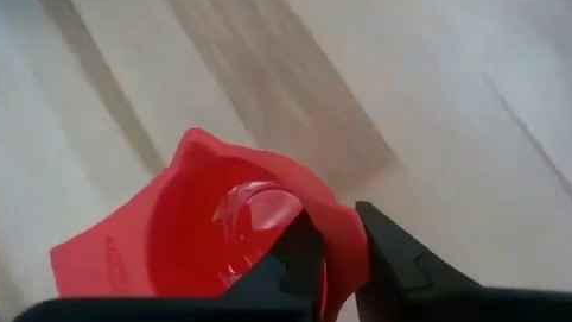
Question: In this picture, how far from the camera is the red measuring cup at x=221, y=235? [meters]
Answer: 0.107 meters

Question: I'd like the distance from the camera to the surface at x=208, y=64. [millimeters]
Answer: 172 millimeters

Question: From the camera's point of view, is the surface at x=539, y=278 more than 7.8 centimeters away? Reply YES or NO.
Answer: YES

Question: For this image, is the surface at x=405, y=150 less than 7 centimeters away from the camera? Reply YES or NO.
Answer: NO

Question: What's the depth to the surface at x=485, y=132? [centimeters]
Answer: 13.5 centimeters

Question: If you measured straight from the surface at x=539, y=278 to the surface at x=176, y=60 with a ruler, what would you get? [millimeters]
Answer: 170 millimeters

